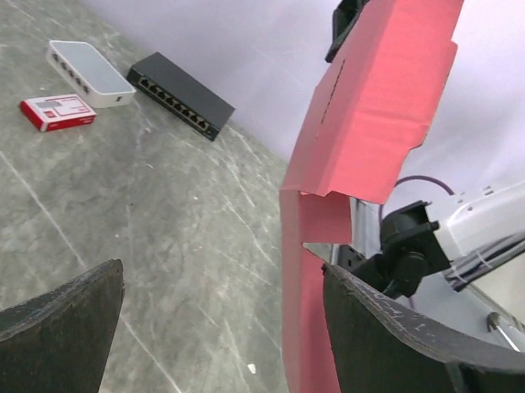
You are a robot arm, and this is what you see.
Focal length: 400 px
In real life, the one that is shorter in length out of the small red-and-white carton at pixel 62,112 and the white box at pixel 83,68 is the small red-and-white carton.
Centring the white box at pixel 83,68 horizontally in the photo means moving it to the right.
from the camera's view, the small red-and-white carton at pixel 62,112 is, relative to the black box at pixel 157,77, on the left.
